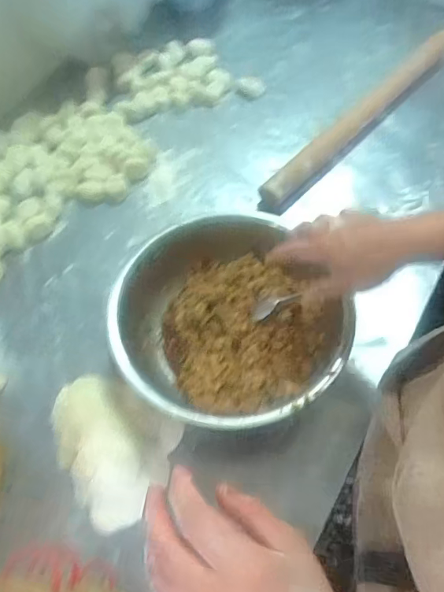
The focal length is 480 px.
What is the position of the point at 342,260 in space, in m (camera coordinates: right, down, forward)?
(0.114, -0.034, 0.448)

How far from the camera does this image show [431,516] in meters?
0.231

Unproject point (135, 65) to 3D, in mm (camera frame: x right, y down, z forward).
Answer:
(-158, -423, 873)

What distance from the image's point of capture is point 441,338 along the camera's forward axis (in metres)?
0.403

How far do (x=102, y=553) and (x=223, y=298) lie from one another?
0.301m

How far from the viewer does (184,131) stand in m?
0.797

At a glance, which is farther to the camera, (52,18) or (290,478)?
(52,18)

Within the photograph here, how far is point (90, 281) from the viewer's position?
676 mm

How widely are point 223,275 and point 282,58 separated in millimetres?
556

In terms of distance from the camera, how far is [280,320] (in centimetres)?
55.7

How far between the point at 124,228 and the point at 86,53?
40.6 centimetres

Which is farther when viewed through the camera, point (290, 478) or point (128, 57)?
point (128, 57)

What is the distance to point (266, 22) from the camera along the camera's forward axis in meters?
0.959

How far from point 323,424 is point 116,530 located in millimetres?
298

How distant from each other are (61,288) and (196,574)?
485 mm

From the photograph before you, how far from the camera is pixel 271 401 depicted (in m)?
0.538

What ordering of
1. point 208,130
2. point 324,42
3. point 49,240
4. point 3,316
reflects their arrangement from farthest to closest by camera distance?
point 324,42
point 208,130
point 49,240
point 3,316

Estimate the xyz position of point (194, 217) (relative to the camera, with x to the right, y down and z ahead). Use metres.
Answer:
(-0.042, -0.121, 0.737)

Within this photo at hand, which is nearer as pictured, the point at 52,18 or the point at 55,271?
the point at 55,271

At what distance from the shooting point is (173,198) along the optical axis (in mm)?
744

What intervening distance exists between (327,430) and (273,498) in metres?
0.116

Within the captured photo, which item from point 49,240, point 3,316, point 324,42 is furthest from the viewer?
point 324,42

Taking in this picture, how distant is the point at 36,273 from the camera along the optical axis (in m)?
0.680
